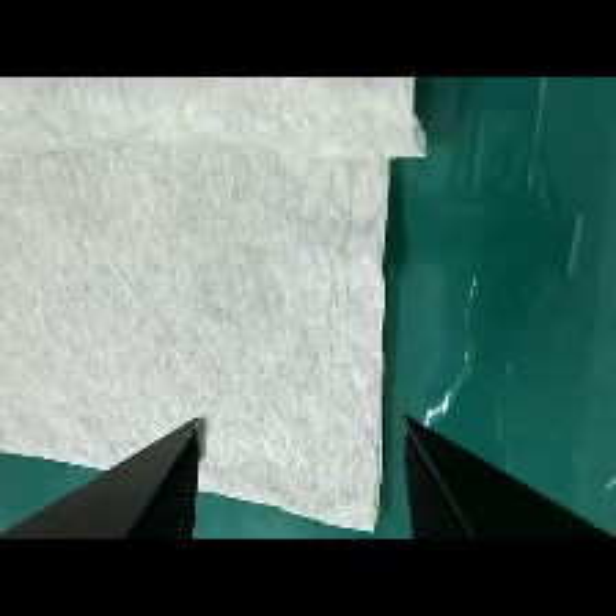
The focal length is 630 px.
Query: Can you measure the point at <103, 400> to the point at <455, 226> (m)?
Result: 0.189 m
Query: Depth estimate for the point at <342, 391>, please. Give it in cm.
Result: 27.9 cm
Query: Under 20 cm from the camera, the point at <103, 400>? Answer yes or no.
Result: no
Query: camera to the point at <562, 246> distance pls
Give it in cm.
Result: 23.4 cm
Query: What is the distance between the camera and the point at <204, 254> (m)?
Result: 0.273 m
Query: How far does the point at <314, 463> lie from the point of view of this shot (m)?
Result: 0.296 m
